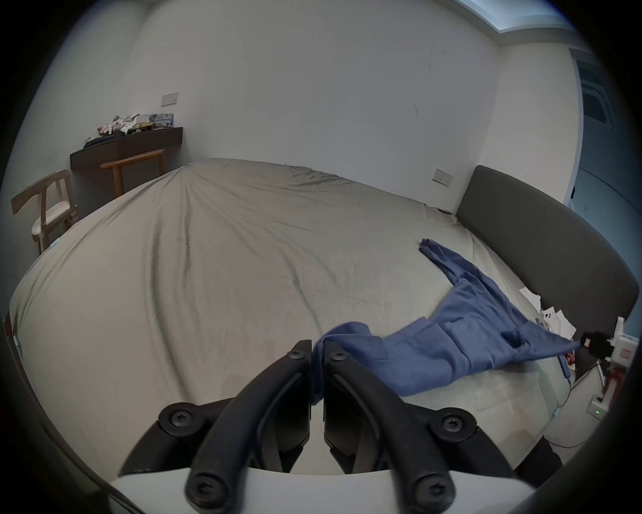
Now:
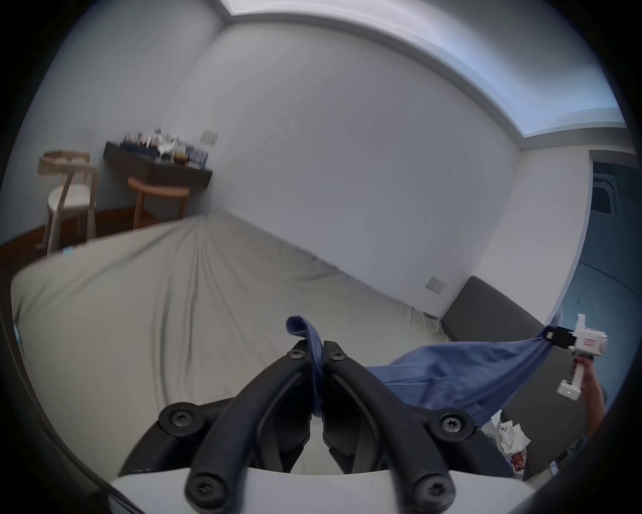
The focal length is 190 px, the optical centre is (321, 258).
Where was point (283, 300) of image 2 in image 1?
[288, 201]
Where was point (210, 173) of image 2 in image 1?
[180, 128]
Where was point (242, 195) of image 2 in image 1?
[219, 136]
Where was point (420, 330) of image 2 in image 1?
[439, 221]
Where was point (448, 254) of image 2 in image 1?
[448, 144]
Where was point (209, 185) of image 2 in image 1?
[183, 140]
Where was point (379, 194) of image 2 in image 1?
[361, 93]
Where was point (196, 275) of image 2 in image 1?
[187, 201]
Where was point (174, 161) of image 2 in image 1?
[140, 130]
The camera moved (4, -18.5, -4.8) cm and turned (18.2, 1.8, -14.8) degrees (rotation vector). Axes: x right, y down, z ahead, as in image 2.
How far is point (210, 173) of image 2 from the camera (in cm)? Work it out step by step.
Match in image 1: (180, 128)
Lens distortion: too large to triangulate
Depth by eye ≈ 124.2 cm
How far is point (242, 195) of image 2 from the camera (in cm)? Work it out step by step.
Match in image 1: (219, 136)
Lens distortion: too large to triangulate
Depth by eye ≈ 130.0 cm
